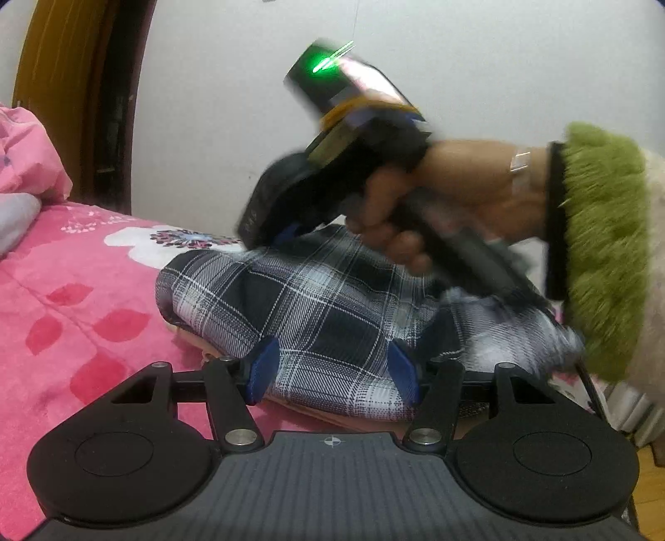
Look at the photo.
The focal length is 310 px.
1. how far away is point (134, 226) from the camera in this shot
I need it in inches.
17.5 in.
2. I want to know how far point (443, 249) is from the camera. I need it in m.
0.164 m.
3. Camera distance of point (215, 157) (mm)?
1153 mm.
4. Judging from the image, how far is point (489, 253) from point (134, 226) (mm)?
517 mm.
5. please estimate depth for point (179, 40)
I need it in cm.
102.0 cm.
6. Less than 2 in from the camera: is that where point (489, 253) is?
No.
